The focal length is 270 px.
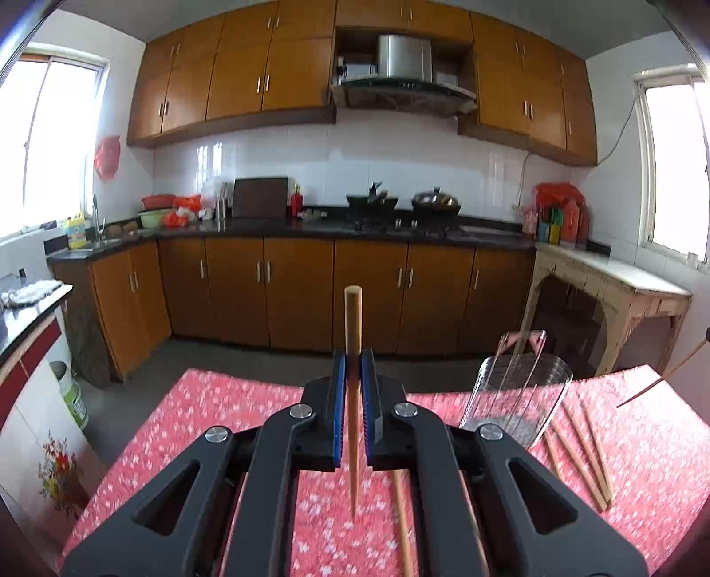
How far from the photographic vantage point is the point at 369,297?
1.438 m

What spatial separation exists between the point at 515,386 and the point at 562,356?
1083 mm

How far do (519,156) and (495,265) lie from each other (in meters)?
1.039

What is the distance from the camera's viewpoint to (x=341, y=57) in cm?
137.3

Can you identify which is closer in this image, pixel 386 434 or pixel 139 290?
pixel 386 434

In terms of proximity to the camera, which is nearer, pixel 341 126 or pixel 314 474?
pixel 314 474

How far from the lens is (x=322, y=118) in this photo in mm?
1495

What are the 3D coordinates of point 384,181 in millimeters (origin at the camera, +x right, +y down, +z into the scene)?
(202, -727, 1753)

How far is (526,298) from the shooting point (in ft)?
4.640

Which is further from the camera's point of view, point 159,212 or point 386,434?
point 159,212

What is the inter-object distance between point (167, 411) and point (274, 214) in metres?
1.614

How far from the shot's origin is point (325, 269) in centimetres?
138.9

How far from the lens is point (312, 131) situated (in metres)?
1.657

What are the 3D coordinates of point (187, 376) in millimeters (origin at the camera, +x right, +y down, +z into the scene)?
(-310, 163, 421)

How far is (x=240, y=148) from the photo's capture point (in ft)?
5.557

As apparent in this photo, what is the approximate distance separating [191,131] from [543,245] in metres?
2.381

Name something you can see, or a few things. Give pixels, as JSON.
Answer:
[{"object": "wire holder", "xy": [517, 400]}]

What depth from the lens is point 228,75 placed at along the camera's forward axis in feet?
3.911
